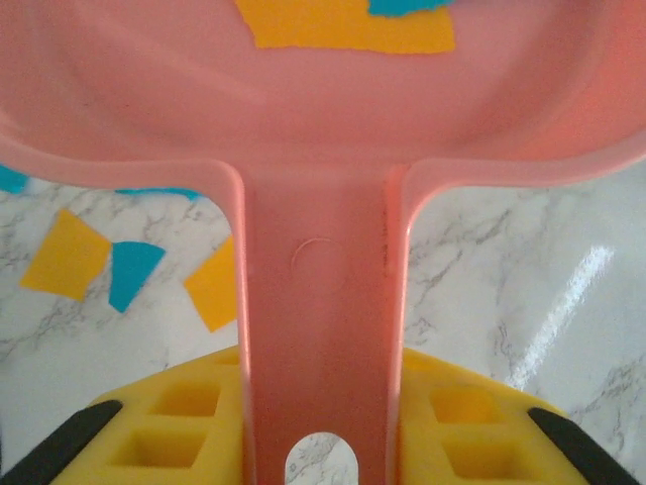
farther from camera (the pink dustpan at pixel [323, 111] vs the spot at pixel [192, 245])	spot at pixel [192, 245]
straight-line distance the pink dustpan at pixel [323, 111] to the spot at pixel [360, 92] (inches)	0.4
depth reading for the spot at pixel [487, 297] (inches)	9.9
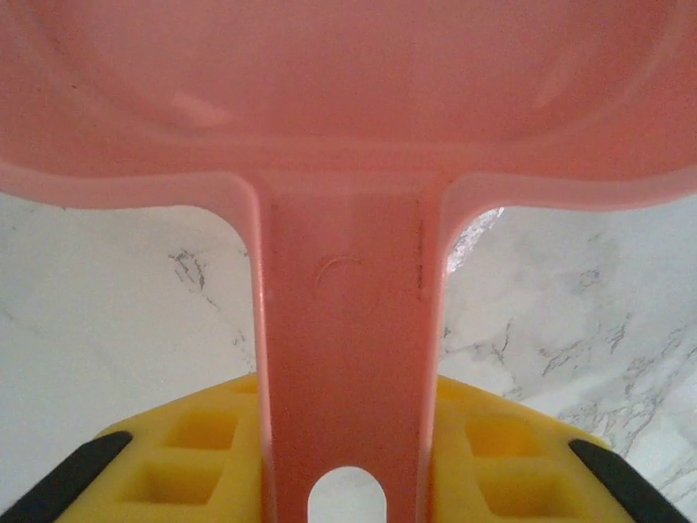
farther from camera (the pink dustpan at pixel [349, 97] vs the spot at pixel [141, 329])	spot at pixel [141, 329]
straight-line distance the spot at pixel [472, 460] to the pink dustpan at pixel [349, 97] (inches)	2.8
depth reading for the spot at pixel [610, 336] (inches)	5.6
